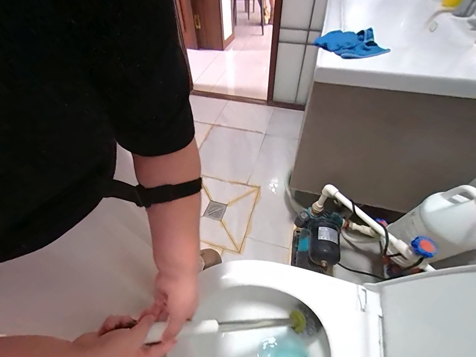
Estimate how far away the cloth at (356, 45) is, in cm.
56.9
